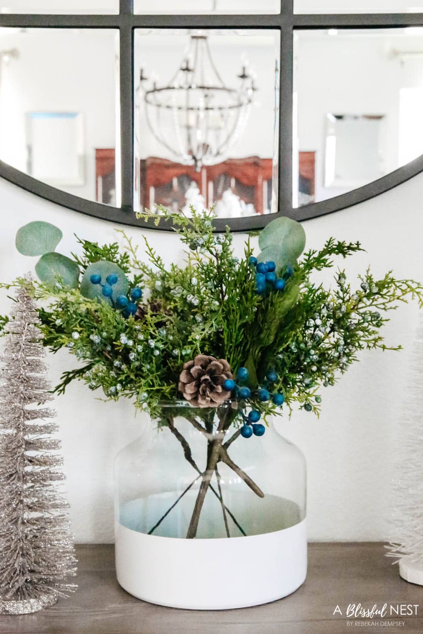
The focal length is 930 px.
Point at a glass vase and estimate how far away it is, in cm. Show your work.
Location: (210, 512)
Opposite edges: (160, 407), (261, 603)
Span in the image = √((261 − 160)² + (603 − 407)²) = 220 px
Physical span ≈ 24.7 cm
Depth = focal length × physical span / span in the image = 930 × 24.7 / 220 = 104.4 cm
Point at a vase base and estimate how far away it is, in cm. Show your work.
Location: (212, 569)
Opposite edges: (117, 570), (306, 567)
Span in the image = √((306 − 117)² + (570 − 567)²) = 189 px
Physical span ≈ 20.7 cm
Depth = focal length × physical span / span in the image = 930 × 20.7 / 189 = 101.9 cm
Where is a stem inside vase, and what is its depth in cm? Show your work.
Location: (210, 470)
Opposite edges: (194, 537), (218, 411)
Span in the image = √((218 − 194)² + (537 − 411)²) = 128 px
Physical span ≈ 14.3 cm
Depth = focal length × physical span / span in the image = 930 × 14.3 / 128 = 103.9 cm
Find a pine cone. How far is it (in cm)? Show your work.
Location: (205, 381)
Opposite edges: (194, 406), (215, 358)
Span in the image = √((215 − 194)² + (406 − 358)²) = 52 px
Physical span ≈ 5.5 cm
Depth = focal length × physical span / span in the image = 930 × 5.5 / 52 = 98.4 cm
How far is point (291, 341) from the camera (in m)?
1.021
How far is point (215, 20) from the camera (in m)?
1.237
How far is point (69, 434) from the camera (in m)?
1.255
